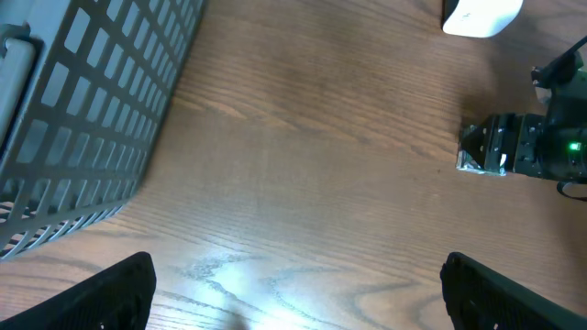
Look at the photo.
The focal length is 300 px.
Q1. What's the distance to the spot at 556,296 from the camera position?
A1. Approx. 17 in

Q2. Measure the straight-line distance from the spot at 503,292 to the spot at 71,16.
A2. Approx. 9 in

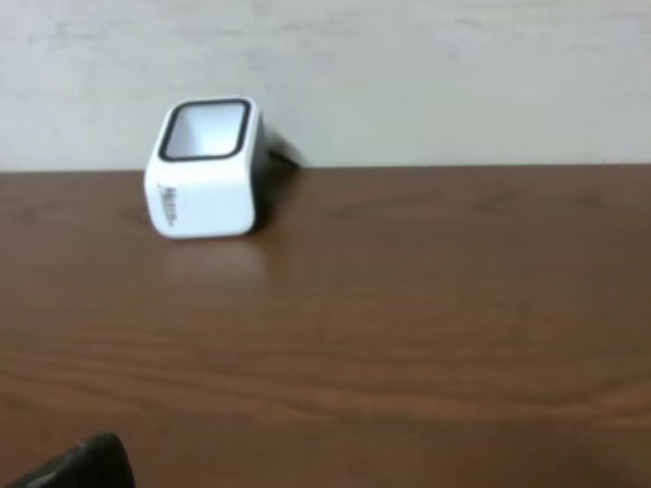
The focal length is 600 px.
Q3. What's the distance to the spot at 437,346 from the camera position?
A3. Approx. 14 in

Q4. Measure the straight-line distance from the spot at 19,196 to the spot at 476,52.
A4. Approx. 19 in

